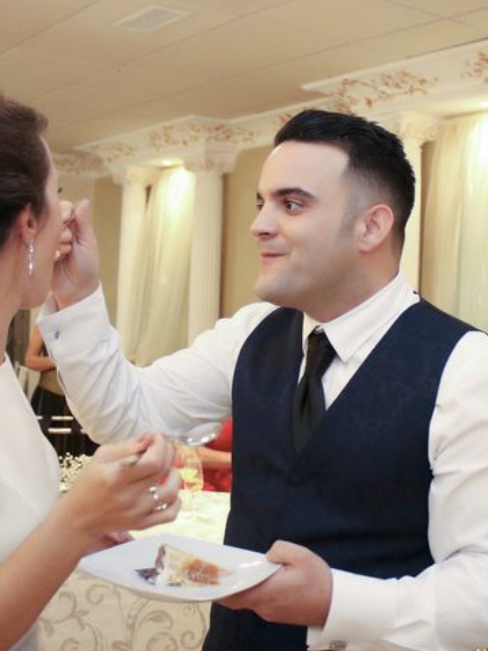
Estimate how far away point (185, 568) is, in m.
1.333
